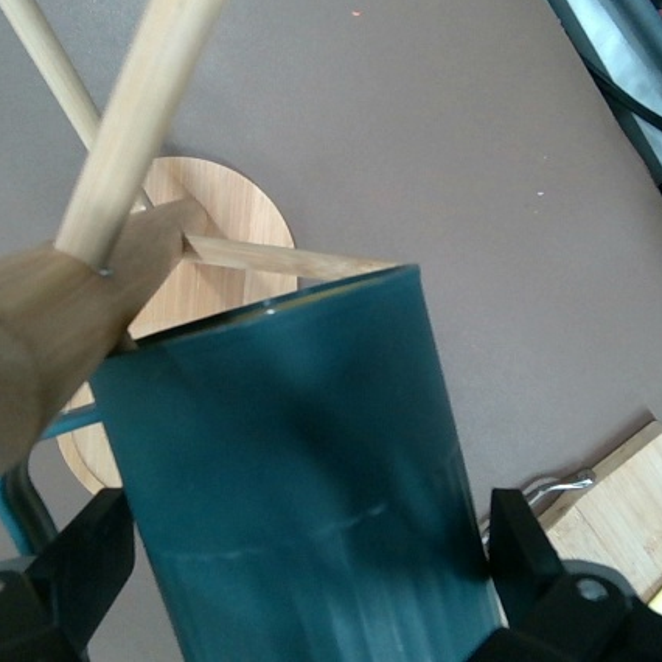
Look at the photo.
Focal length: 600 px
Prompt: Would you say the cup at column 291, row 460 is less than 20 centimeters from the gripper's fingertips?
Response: Yes.

